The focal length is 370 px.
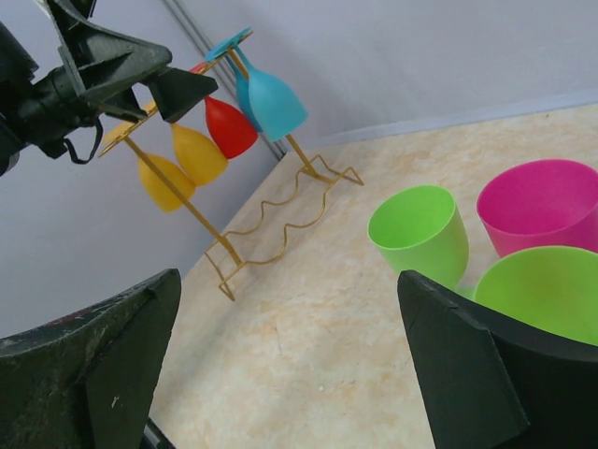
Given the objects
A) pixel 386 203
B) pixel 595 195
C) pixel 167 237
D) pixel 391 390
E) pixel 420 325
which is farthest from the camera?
pixel 167 237

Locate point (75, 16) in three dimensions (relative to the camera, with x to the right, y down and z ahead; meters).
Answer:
(-0.190, -0.179, 0.307)

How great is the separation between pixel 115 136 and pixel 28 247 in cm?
31.8

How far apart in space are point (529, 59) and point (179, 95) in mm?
544

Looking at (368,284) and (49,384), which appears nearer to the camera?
(49,384)

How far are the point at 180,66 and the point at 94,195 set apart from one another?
383 millimetres

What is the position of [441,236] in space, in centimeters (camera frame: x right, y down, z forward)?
(11.8, 0.7, 30.3)

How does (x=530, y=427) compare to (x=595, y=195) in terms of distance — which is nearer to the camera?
(x=530, y=427)

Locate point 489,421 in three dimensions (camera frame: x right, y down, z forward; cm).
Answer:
(4.4, 4.4, 8.3)

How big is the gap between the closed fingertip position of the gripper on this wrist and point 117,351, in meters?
0.070

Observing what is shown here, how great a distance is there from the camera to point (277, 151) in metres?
1.088

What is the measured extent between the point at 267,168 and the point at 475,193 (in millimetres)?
663

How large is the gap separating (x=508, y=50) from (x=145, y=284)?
2.228 ft

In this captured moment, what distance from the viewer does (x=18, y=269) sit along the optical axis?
0.703 metres

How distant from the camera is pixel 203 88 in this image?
40.4cm

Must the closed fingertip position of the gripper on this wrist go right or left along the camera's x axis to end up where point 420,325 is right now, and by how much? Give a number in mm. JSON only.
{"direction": "right", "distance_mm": 46}

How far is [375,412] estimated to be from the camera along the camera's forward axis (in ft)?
1.297

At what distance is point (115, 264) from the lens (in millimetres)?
819

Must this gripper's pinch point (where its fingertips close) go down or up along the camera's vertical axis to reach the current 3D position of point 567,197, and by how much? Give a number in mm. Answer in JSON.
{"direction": "up", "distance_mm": 44}

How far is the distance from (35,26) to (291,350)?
76.9cm

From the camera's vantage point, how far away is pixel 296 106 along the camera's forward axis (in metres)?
0.602

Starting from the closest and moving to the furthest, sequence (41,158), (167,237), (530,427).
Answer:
(530,427) → (41,158) → (167,237)

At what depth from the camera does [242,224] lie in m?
0.888

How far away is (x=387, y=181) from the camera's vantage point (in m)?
0.691

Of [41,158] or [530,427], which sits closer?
[530,427]

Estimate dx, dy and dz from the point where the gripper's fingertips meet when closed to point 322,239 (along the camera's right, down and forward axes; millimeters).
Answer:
(47, 2, 519)

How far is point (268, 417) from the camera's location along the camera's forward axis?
46.5 centimetres
